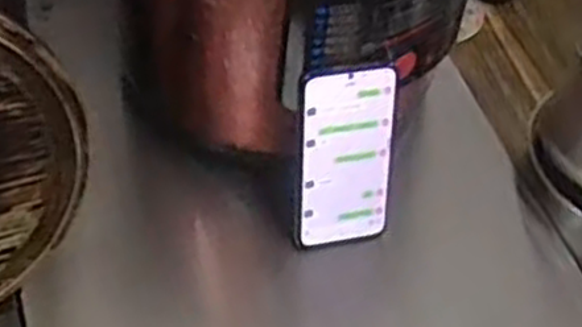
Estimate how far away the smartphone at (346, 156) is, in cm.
73.5
